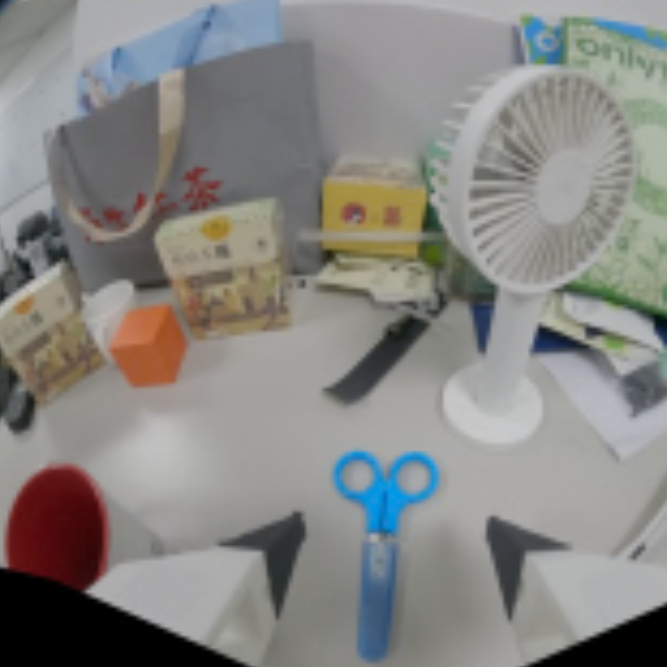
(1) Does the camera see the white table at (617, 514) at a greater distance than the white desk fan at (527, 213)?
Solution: Yes
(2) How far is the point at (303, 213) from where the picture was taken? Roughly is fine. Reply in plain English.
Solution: From the lens, the point at (303, 213) is about 332 millimeters away.
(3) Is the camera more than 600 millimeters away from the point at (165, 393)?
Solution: No
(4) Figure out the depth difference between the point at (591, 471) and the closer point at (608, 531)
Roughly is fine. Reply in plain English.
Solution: Taking the point at (608, 531) as the reference, the point at (591, 471) is farther away by 34 millimeters.
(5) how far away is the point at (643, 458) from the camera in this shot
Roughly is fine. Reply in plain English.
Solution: Seen from the camera, the point at (643, 458) lies at a depth of 179 millimeters.
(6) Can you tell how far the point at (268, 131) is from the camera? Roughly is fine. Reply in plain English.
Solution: The depth of the point at (268, 131) is 278 millimeters.
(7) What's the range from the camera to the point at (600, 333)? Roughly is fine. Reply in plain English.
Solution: The range from the camera to the point at (600, 333) is 253 millimeters.
